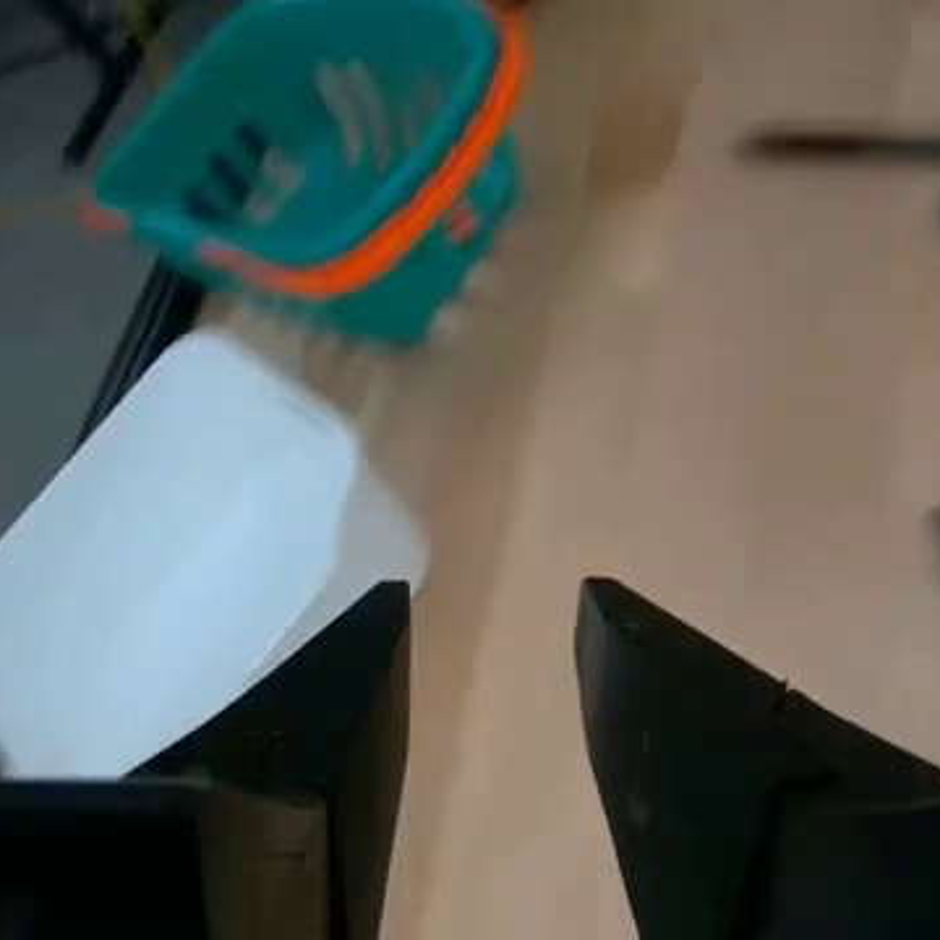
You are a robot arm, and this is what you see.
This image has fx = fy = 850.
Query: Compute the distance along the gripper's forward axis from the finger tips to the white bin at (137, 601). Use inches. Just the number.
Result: 10.9
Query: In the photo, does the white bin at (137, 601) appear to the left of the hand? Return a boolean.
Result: True
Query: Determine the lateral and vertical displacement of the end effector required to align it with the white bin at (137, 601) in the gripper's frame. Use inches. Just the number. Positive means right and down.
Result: [-5.9, 5.7]
